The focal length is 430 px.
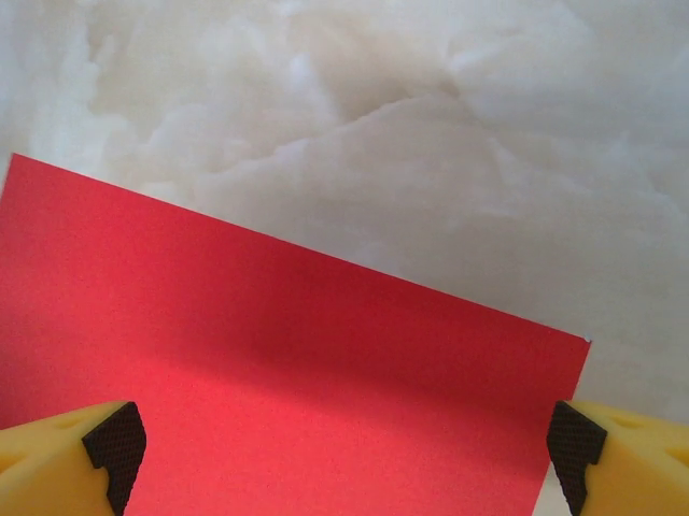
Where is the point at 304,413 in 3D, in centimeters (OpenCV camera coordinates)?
(-1.1, 4.3, 11.9)

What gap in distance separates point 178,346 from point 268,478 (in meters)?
0.048

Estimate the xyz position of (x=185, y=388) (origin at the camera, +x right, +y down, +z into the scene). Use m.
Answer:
(-0.049, 0.039, 0.130)

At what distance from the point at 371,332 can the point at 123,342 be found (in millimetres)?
82

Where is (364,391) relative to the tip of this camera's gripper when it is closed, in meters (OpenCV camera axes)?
(0.005, 0.000, 0.022)

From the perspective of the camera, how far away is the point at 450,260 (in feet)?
0.362

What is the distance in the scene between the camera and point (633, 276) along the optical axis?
0.099 m

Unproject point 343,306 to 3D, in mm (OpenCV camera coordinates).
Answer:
(0, 12, 117)

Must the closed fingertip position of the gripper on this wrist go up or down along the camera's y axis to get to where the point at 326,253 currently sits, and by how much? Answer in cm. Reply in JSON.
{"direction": "up", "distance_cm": 3.8}

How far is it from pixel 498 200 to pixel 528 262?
0.017 metres

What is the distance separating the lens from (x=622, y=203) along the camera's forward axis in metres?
0.100

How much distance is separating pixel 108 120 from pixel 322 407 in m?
0.117

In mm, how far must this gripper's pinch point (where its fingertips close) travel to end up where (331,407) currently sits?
25

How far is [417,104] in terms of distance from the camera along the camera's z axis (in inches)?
4.48

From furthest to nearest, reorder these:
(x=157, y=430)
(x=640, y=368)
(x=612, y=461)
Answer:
(x=157, y=430)
(x=640, y=368)
(x=612, y=461)

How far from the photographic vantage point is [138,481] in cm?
13.3

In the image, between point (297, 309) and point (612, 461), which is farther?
point (297, 309)

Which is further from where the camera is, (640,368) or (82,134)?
(82,134)

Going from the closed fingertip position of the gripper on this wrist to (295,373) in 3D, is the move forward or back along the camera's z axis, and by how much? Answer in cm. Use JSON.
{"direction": "forward", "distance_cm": 2.7}

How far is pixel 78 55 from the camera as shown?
0.477 feet

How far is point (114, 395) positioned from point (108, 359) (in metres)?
0.012

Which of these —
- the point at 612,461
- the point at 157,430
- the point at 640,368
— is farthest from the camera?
the point at 157,430

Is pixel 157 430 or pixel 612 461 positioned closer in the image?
pixel 612 461

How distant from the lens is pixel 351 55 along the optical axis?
119 mm

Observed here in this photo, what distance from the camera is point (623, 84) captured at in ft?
0.331

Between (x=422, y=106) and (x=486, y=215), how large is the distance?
0.034m

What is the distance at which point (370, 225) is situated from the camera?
0.116 metres
